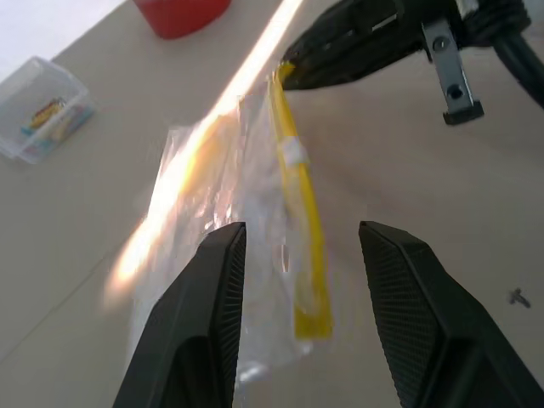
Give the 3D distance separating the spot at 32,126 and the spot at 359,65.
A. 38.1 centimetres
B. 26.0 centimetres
A
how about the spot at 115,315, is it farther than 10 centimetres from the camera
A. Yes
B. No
A
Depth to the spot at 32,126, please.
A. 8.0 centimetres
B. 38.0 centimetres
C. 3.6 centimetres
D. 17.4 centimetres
B
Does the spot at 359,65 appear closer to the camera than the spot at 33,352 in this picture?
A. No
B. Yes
B
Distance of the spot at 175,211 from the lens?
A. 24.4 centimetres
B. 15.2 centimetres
A
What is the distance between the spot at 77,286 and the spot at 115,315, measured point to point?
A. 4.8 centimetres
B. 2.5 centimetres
A
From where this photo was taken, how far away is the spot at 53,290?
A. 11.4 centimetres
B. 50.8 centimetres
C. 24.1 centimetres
C
